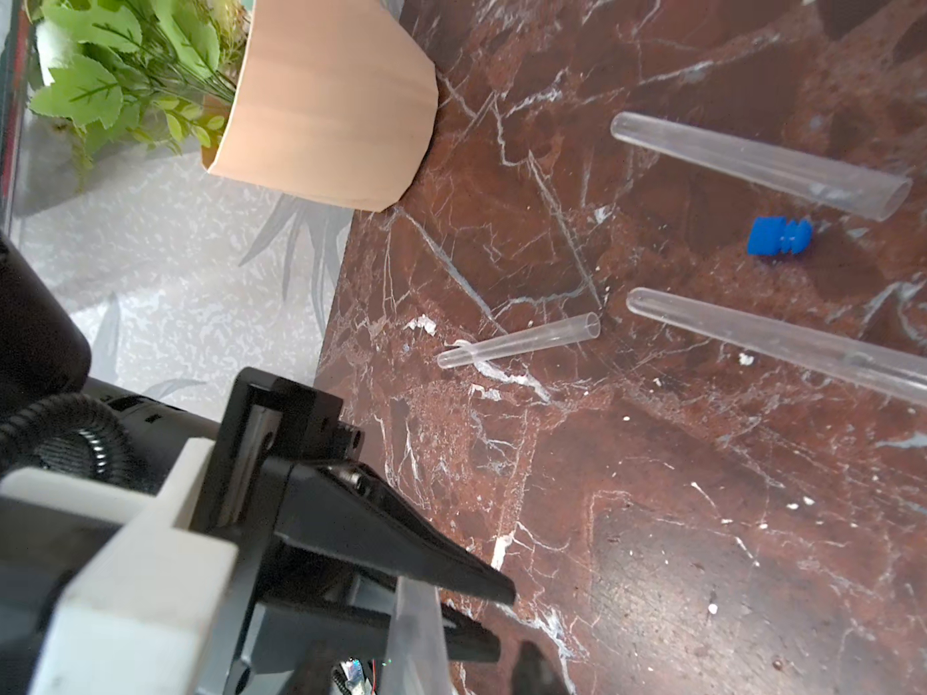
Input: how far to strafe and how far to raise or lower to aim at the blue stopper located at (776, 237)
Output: right: 15.9 cm; up: 6.0 cm
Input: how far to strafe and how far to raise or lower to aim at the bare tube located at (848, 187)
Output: right: 18.0 cm; up: 7.9 cm
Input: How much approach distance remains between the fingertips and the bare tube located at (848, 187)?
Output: about 14.7 cm
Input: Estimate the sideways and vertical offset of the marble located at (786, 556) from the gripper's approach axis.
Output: right: 16.2 cm; down: 5.8 cm
